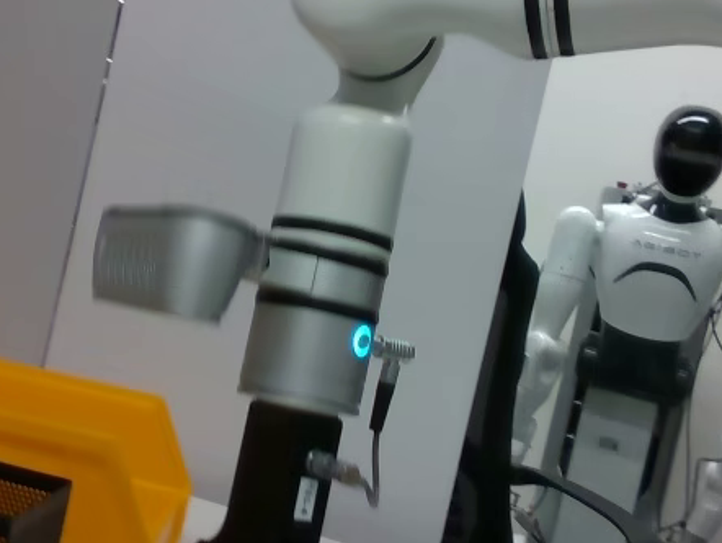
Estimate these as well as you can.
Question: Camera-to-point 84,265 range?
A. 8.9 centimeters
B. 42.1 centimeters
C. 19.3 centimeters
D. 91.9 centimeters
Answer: D

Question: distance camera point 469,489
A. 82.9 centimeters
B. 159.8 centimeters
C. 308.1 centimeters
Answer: B

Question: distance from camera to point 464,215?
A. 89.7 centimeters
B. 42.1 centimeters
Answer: A

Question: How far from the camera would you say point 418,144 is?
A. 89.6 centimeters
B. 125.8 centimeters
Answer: A

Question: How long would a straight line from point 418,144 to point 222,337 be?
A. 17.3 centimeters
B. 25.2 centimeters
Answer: B

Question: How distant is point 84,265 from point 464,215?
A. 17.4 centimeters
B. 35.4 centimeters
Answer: B

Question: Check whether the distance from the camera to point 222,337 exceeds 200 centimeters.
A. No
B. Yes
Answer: A

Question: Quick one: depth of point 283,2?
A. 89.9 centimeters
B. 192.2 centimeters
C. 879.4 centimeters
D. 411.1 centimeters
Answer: A

